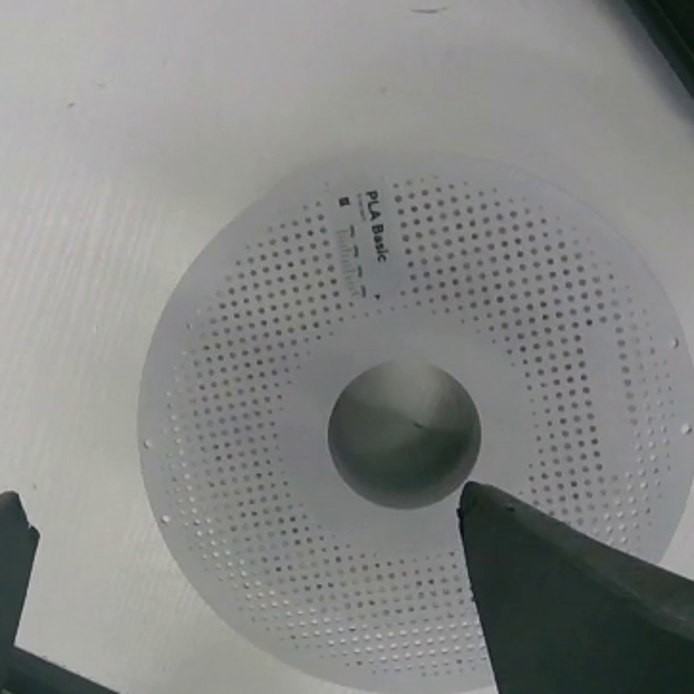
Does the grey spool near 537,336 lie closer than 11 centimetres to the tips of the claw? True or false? False
